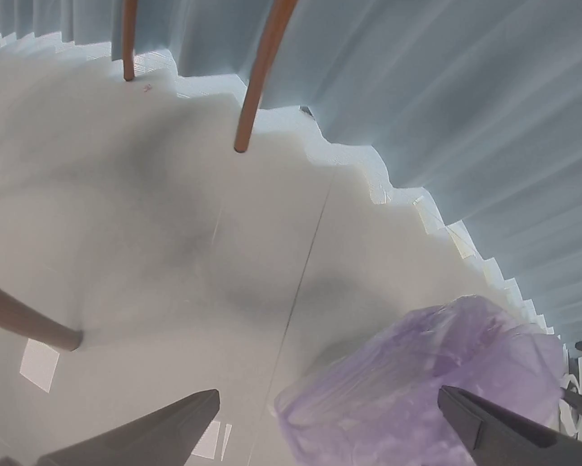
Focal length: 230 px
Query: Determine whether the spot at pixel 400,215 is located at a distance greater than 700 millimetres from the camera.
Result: Nope
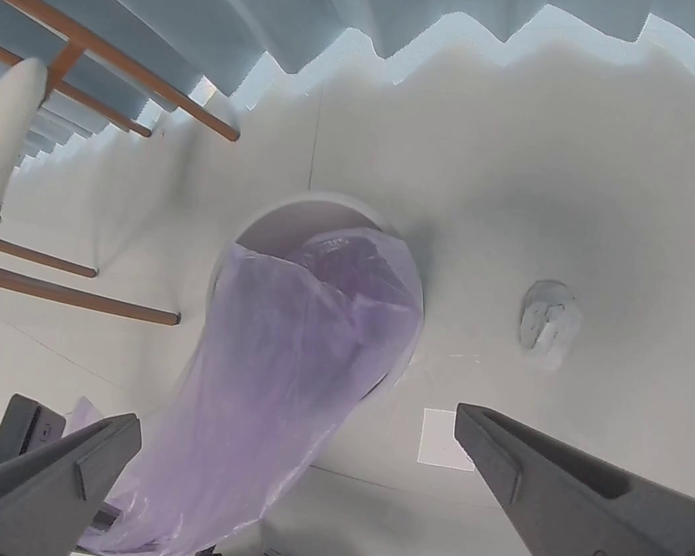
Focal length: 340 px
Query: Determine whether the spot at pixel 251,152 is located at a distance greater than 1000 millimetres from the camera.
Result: Nope
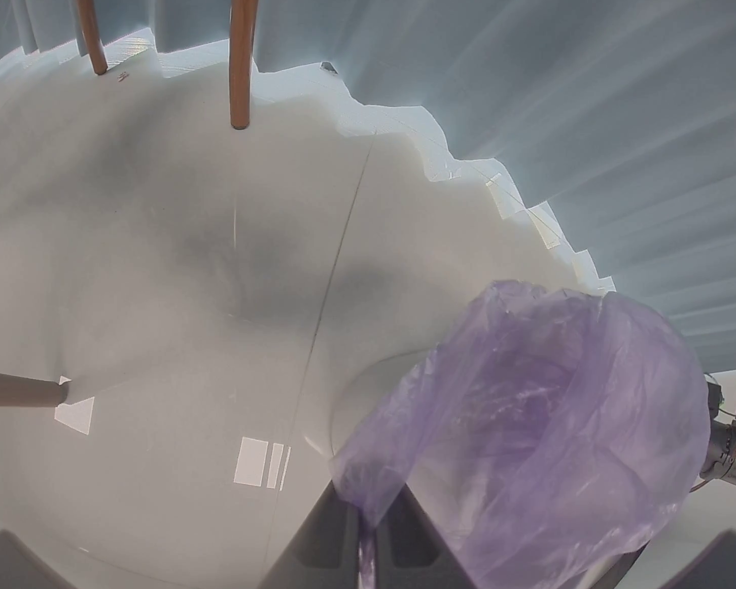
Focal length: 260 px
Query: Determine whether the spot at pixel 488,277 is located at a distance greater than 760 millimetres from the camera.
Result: Nope
